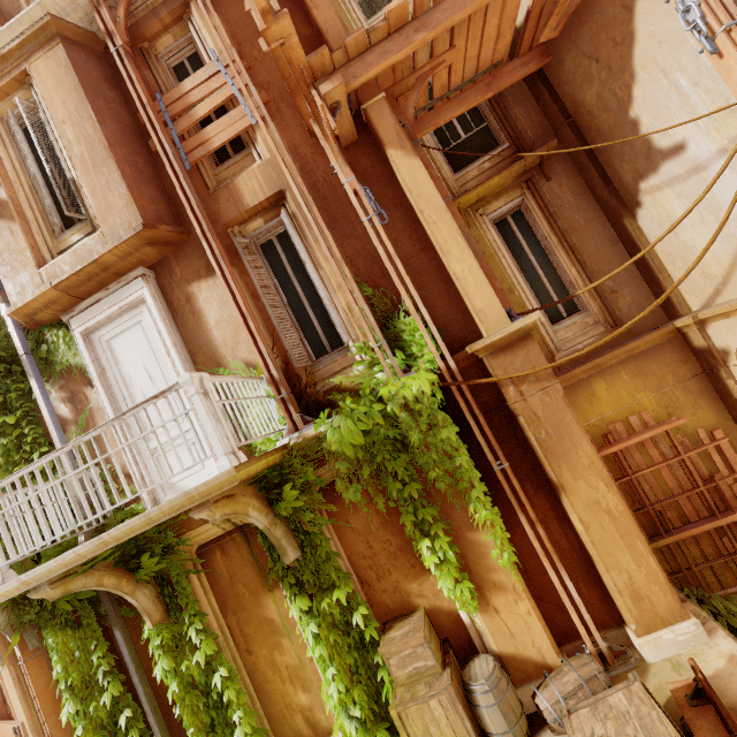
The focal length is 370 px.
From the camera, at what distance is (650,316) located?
6.34 m

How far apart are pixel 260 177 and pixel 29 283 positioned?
13.5 feet

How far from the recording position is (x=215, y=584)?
5.82 metres

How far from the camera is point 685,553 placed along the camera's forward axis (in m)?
5.89

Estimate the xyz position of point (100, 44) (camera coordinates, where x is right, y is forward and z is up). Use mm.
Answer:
(-4714, 6488, 5708)

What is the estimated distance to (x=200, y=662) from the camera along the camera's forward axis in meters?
5.30

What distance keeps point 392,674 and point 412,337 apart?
4439 millimetres

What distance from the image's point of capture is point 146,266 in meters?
6.24

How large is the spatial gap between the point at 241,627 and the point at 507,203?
870 cm

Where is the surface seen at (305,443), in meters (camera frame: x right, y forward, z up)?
(-0.88, 5.19, -1.06)

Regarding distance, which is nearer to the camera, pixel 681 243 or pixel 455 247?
pixel 455 247

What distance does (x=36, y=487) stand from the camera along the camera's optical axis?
5254 mm

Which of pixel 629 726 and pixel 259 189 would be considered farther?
pixel 259 189

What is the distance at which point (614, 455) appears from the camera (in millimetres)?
6246

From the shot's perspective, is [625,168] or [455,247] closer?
[455,247]

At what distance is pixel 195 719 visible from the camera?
5.30m

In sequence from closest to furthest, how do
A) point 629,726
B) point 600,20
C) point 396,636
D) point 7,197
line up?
point 629,726, point 396,636, point 600,20, point 7,197

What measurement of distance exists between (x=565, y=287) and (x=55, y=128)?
30.2ft

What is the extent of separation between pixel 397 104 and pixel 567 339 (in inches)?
194

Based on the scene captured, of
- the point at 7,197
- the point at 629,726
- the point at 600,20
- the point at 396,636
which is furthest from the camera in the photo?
the point at 7,197

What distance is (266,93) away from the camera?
600 cm

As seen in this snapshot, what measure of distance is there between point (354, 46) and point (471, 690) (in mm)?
8166

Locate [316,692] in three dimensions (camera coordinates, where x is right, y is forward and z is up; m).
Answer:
(-0.78, 5.51, -4.85)
